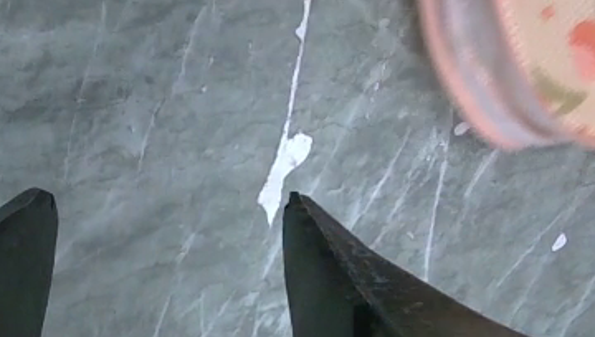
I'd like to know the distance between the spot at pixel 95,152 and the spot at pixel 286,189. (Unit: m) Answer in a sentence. The spot at pixel 95,152 and the spot at pixel 286,189 sit about 0.073 meters from each other.
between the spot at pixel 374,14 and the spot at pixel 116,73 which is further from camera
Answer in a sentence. Seen from the camera, of the spot at pixel 374,14 and the spot at pixel 116,73 the further one is the spot at pixel 374,14.
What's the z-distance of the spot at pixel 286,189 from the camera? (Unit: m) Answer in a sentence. The estimated depth of the spot at pixel 286,189 from the camera is 0.249 meters.
